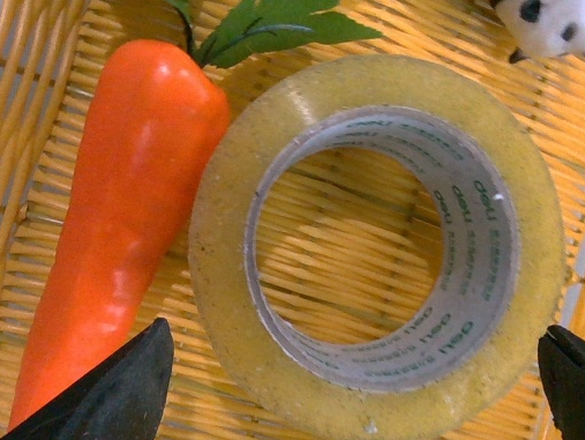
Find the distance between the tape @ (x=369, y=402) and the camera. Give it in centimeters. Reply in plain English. In this image, the depth of the tape @ (x=369, y=402) is roughly 12.4 cm.
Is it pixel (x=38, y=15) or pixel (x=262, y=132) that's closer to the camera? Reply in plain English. Between pixel (x=38, y=15) and pixel (x=262, y=132), the lens is nearest to pixel (x=262, y=132).
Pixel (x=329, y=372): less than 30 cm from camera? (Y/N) Y
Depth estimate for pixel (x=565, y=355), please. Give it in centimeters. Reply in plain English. Looking through the camera, pixel (x=565, y=355) is about 8.8 cm away.
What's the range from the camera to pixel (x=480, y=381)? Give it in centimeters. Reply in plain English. As far as I can tell, pixel (x=480, y=381) is 12.8 cm from the camera.
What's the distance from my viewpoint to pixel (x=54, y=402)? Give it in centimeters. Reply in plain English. Pixel (x=54, y=402) has a depth from the camera of 7.3 cm.
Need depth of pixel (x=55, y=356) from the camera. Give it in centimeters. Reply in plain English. Pixel (x=55, y=356) lies at roughly 13.7 cm from the camera.
